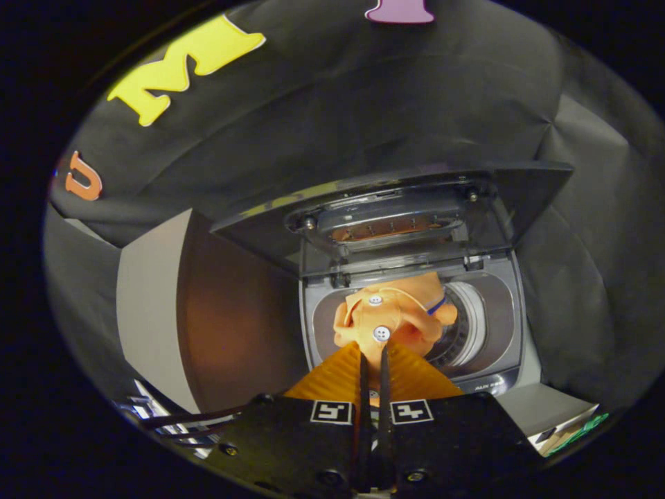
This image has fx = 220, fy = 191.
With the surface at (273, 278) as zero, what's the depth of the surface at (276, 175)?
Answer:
294 millimetres.
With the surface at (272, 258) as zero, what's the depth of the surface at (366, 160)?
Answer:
359 millimetres.
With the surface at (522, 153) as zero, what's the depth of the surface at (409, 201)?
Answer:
-214 millimetres.
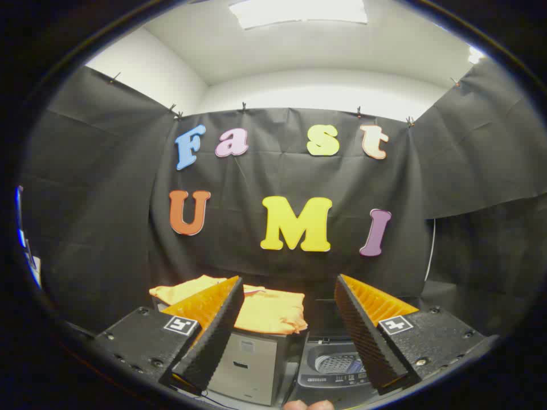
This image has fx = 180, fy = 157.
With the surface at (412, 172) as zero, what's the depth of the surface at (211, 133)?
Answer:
349 millimetres.
